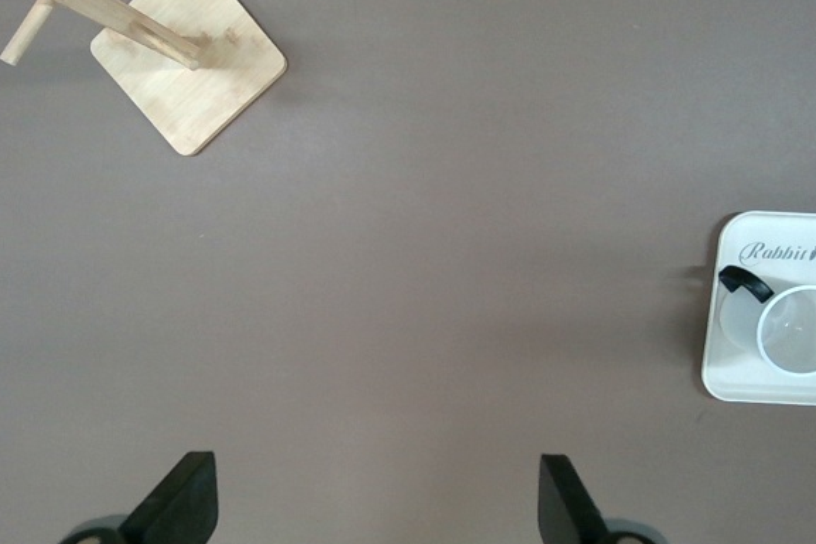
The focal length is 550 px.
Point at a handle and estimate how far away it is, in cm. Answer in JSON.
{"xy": [736, 277], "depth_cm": 57.2}
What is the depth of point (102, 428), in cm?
68.1
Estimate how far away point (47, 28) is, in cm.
60.8
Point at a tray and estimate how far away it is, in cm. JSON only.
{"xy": [792, 249], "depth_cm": 61.2}
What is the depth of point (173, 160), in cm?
62.5
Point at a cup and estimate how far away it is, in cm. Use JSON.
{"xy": [801, 327], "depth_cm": 61.2}
